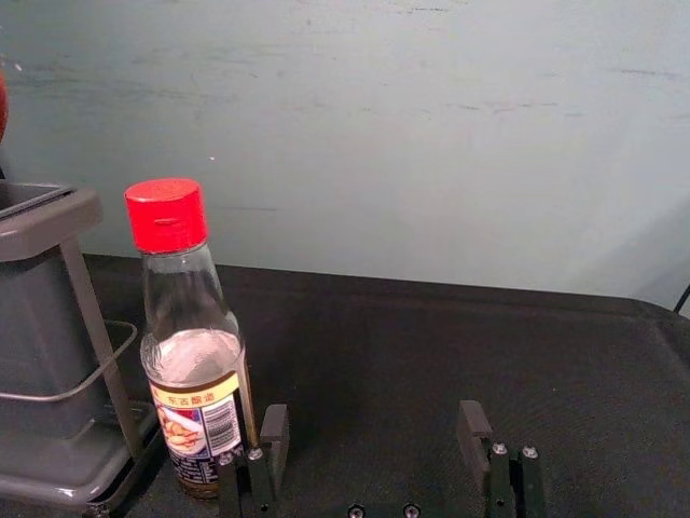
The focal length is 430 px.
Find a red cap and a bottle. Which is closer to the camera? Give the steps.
Red cap: pixel (166, 205), depth ≈ 16.7 cm
Bottle: pixel (192, 348), depth ≈ 20.1 cm
Comparison: 16.7 < 20.1
Answer: red cap
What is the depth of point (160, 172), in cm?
76.1
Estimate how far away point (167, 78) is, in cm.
68.1
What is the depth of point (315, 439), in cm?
28.2
